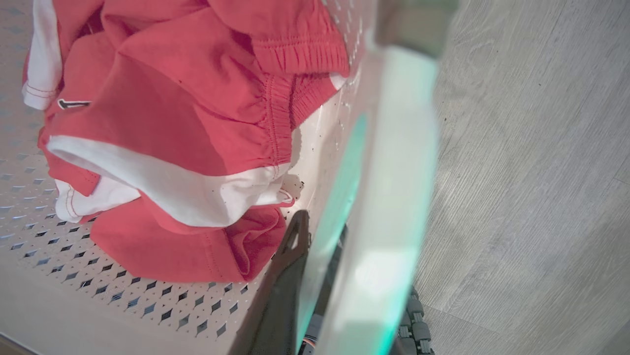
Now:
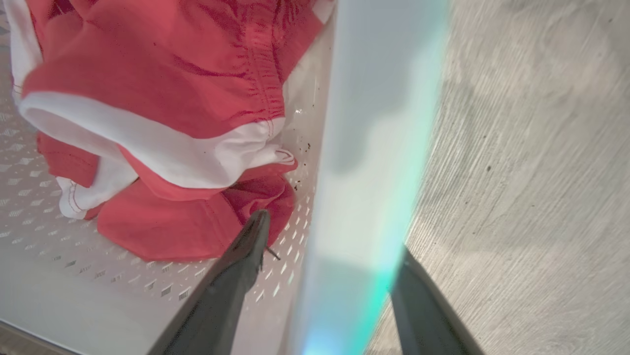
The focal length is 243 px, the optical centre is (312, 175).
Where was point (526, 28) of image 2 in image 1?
[462, 51]
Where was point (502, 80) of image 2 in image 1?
[451, 73]
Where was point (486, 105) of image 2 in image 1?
[444, 84]
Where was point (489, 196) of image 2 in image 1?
[446, 133]
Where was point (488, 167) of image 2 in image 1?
[445, 116]
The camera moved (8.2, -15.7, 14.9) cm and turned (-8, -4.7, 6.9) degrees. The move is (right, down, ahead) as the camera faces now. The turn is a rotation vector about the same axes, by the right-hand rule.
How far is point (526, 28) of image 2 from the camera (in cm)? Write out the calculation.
Match in image 1: (462, 51)
Lens distortion: too large to triangulate
Estimated depth: about 14.2 cm
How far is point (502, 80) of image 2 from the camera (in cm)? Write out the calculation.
Match in image 1: (451, 73)
Lens distortion: too large to triangulate
Estimated depth: about 15.6 cm
